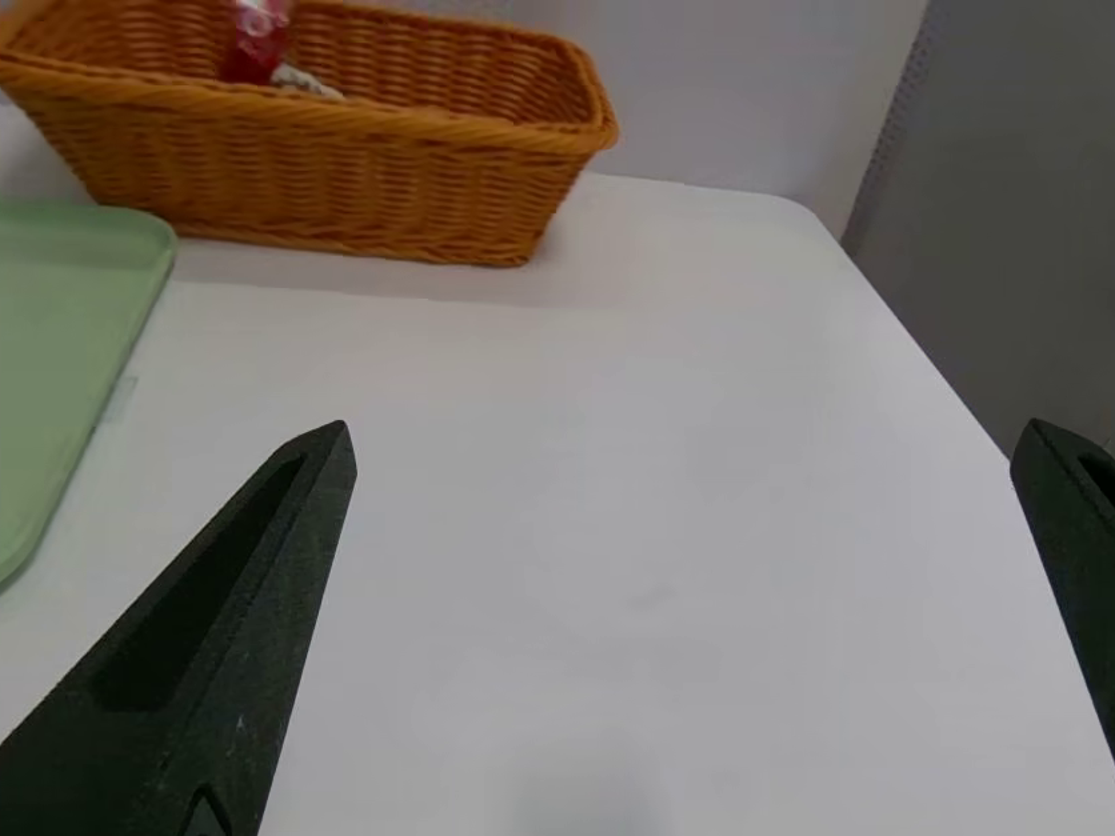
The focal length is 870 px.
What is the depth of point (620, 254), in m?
0.514
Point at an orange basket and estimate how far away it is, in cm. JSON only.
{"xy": [418, 171], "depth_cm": 41.9}
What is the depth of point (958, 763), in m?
0.270
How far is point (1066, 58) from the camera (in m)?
0.698
